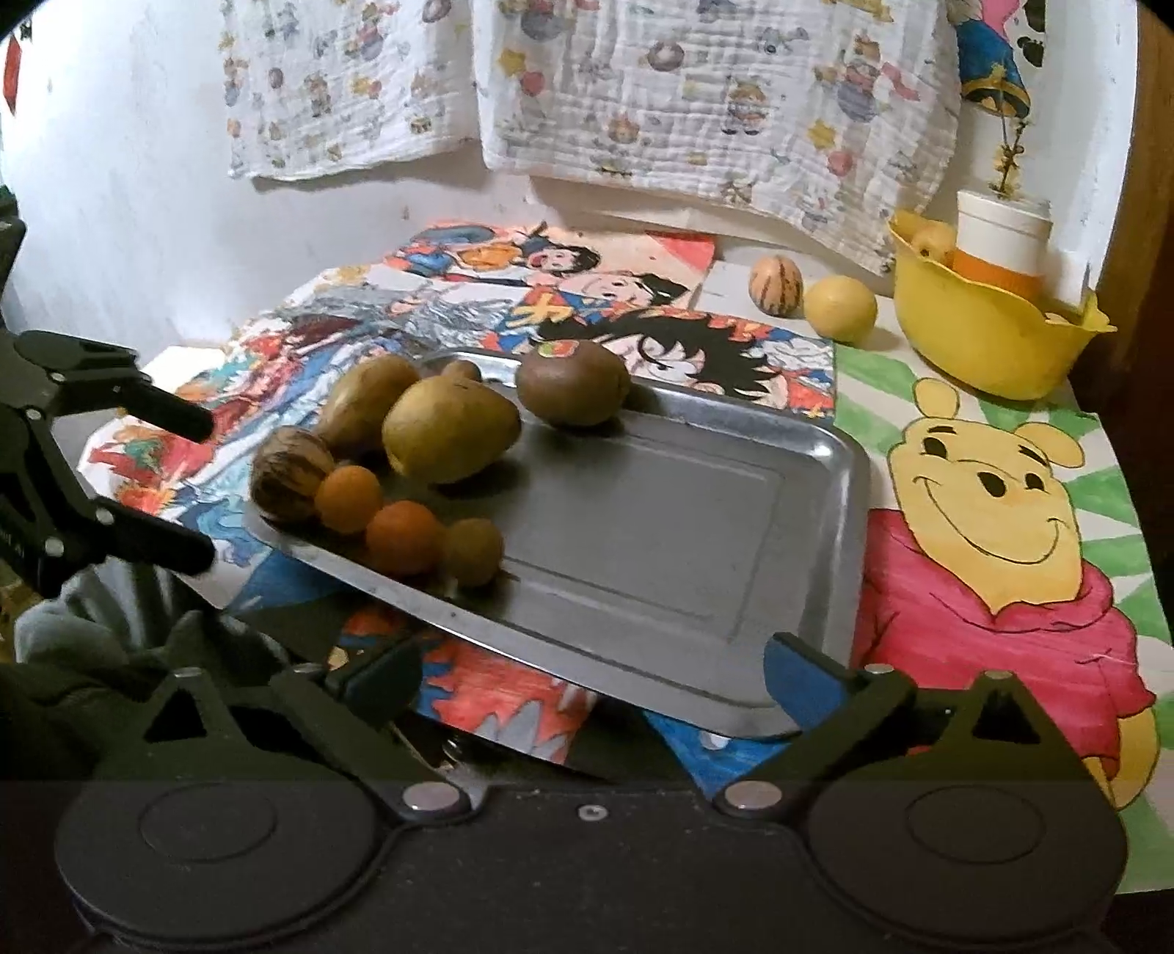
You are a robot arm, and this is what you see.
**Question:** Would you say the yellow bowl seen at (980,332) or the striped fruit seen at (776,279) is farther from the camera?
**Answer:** The striped fruit.

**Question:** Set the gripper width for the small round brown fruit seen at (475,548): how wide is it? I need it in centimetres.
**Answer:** 2.6 cm.

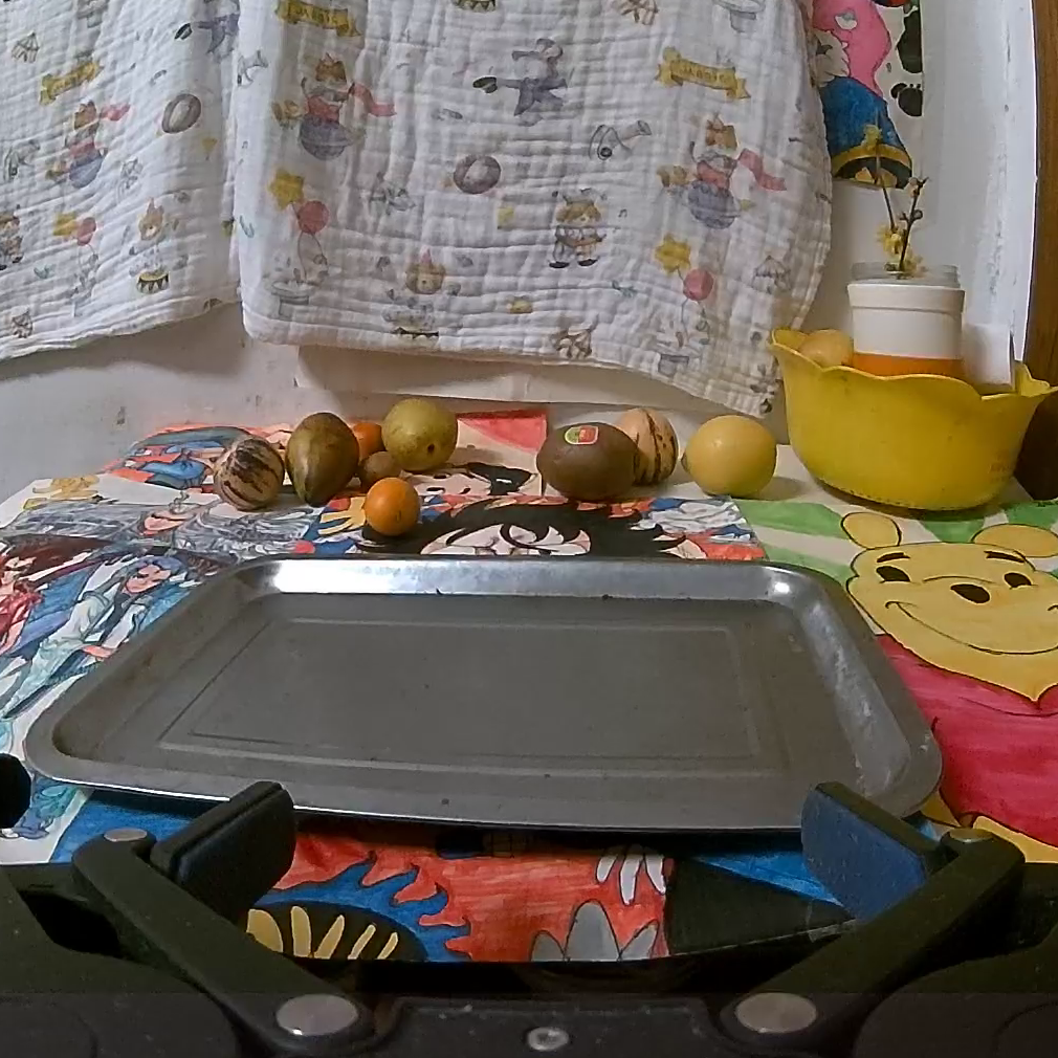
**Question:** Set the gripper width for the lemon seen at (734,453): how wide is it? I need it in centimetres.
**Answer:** 6.0 cm.

